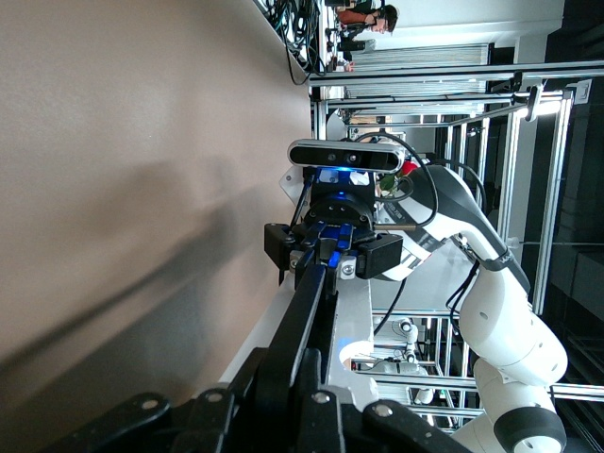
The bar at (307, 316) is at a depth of 171 mm.
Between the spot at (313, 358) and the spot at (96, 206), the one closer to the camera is the spot at (313, 358).
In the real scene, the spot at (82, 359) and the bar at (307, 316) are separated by 179 mm, point to point.
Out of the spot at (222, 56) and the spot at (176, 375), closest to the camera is the spot at (176, 375).
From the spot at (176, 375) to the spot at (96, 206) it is 204 mm.
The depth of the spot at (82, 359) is 249 mm.
